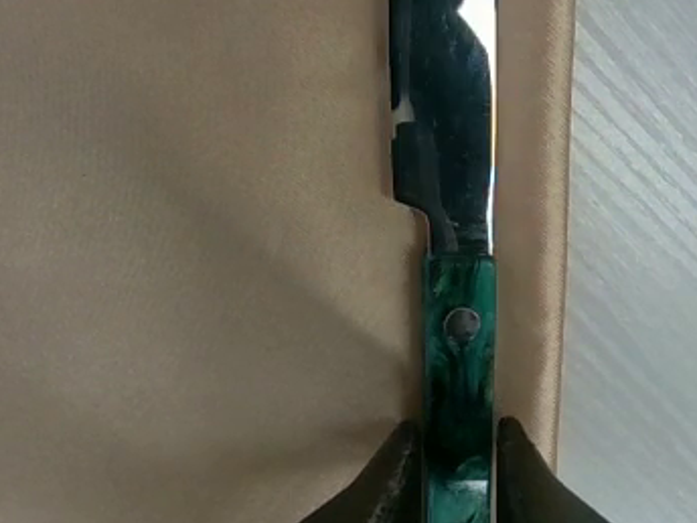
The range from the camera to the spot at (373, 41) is 13.2 cm.
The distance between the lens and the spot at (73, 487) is 14.8 cm.
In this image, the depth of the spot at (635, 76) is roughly 13.6 cm.
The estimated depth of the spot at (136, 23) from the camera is 12.9 cm.
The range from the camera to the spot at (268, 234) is 13.8 cm.
